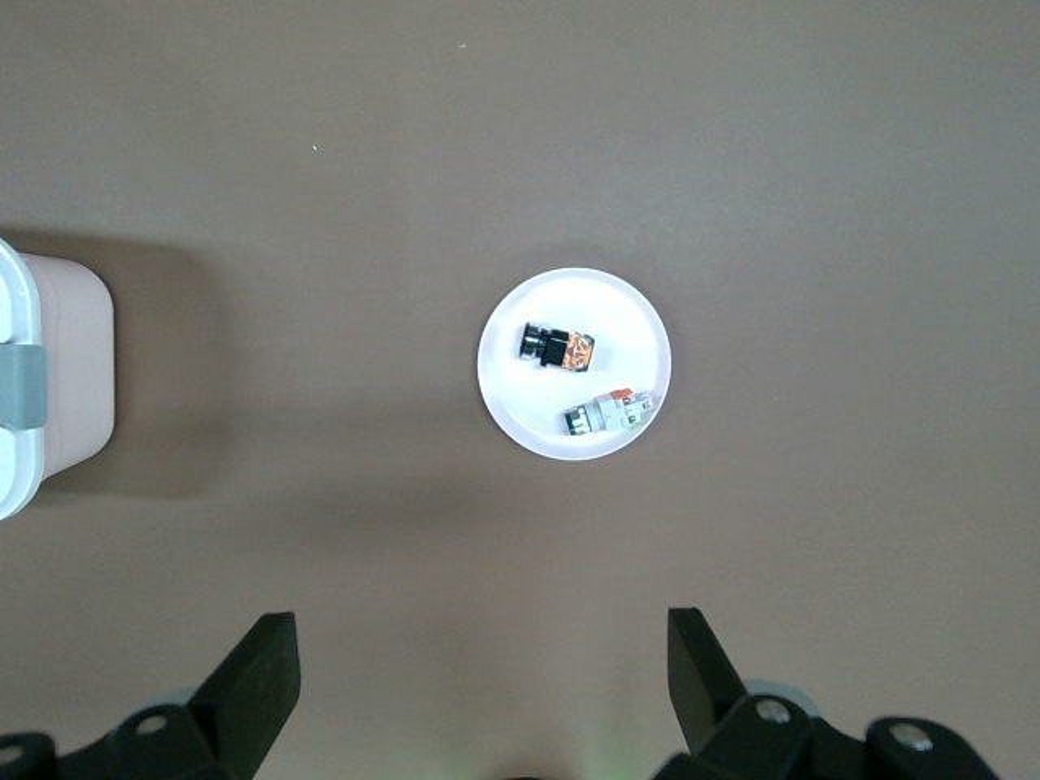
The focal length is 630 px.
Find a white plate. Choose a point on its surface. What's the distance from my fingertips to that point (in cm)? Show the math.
Where the fingertips would meet: at (482, 621), depth ≈ 16.4 cm
White plate: at (528, 397), depth ≈ 61.7 cm
Forward = object depth − fingertip depth = 61.7 − 16.4 = 45.3 cm
Right of the fingertips ≈ 1.6 cm
Down from the fingertips ≈ -5.5 cm
Distance = √(forward² + right² + down²) = √(45.3² + 1.6² + (-5.5)²) = 45.7 cm
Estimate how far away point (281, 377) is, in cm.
62.4
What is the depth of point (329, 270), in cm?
60.8
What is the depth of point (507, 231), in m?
0.60
